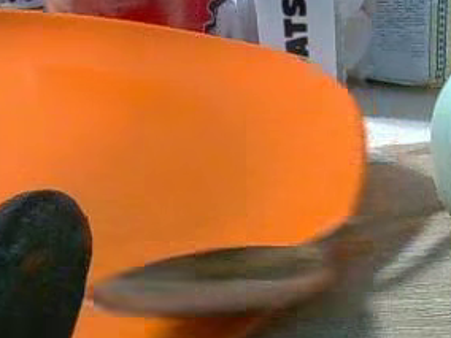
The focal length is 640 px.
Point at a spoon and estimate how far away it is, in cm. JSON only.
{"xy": [215, 278], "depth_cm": 15.4}
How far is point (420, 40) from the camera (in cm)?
39.6
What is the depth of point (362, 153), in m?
0.224
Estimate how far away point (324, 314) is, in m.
0.164
